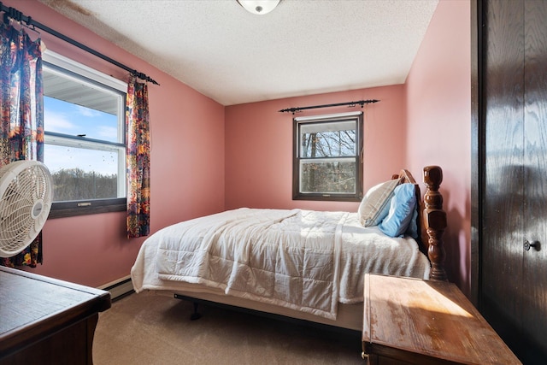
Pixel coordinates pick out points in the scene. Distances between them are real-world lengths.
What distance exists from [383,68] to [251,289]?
2825 mm

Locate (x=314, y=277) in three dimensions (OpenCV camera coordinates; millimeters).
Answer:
(263, 614, 1476)

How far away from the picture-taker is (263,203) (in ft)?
12.5

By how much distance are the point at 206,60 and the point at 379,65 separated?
6.56 ft

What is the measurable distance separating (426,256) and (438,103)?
45.0 inches

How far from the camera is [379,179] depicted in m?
3.23

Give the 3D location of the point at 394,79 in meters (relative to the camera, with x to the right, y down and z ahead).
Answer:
(1.60, -1.37, 3.01)

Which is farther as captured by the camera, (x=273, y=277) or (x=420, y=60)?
(x=420, y=60)

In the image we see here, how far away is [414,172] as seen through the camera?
8.04 ft

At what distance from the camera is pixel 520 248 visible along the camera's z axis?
794 millimetres

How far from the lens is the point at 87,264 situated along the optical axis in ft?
6.79

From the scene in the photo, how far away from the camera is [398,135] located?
3.16 metres

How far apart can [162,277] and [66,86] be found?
1.85m

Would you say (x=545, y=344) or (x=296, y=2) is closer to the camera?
(x=545, y=344)

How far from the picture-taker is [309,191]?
12.0ft

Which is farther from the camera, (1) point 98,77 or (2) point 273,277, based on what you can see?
(1) point 98,77

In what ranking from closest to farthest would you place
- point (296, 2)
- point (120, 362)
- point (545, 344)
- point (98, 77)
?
point (545, 344)
point (120, 362)
point (296, 2)
point (98, 77)

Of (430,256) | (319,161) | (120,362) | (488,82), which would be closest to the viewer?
(488,82)

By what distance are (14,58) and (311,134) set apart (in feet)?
10.4

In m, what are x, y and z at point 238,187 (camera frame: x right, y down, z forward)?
(-0.61, 0.09, 4.01)

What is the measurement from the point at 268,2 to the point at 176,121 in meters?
1.92

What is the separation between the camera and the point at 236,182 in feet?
13.2

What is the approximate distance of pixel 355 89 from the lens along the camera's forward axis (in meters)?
3.32
